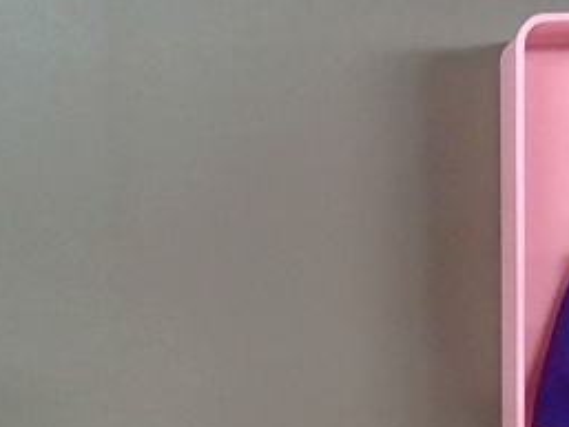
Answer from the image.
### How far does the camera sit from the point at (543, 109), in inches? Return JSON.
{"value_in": 21.5}

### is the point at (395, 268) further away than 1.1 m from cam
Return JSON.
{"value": false}

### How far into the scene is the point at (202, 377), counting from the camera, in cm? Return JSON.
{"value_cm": 59.0}

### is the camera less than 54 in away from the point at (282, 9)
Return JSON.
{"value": true}

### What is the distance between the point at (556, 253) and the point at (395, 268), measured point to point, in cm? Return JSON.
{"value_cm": 10.8}

